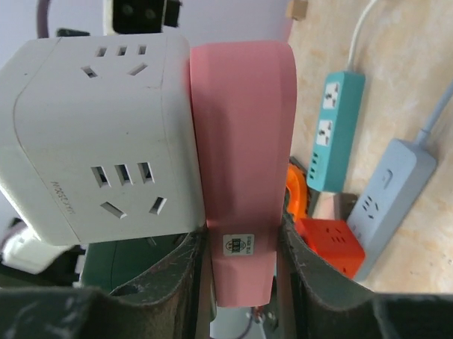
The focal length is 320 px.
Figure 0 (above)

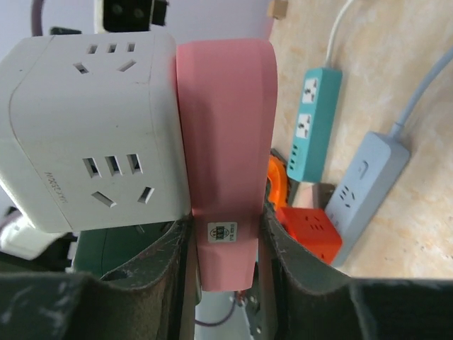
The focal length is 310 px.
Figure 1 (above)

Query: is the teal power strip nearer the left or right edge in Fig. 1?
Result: Right
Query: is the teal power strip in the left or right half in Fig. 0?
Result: Right
